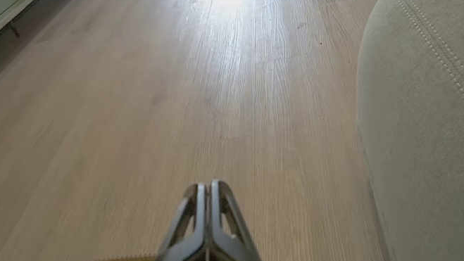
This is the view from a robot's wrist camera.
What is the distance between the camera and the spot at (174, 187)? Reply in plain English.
0.712 m, roughly.
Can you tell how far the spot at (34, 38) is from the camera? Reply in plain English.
It's 1.697 m away.
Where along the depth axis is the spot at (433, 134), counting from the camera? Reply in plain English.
It's roughly 0.276 m from the lens.
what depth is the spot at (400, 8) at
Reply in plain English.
That's 0.376 m.
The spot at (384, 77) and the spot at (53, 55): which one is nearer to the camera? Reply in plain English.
It's the spot at (384, 77).
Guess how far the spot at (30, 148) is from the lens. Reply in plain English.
That's 0.958 m.
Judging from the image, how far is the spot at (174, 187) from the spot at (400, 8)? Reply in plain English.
Just about 0.509 m.
